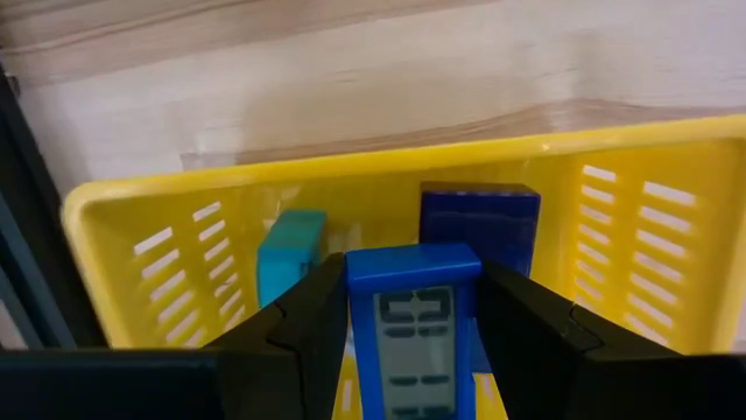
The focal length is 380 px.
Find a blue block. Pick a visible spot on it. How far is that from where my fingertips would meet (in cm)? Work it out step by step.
Where the fingertips would meet: at (410, 279), depth: about 11.0 cm
Blue block: at (483, 215), depth: about 10.4 cm
Ahead = object depth - fingertip depth = 10.4 - 11.0 = -0.6 cm
Right of the fingertips: about 1.9 cm
Down from the fingertips: about -1.9 cm
Distance = sqrt(ahead^2 + right^2 + down^2) = sqrt((-0.6)^2 + 1.9^2 + (-1.9)^2) = 2.8 cm
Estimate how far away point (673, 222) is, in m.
0.098
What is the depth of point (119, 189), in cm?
8.1
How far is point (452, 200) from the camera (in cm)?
10.3
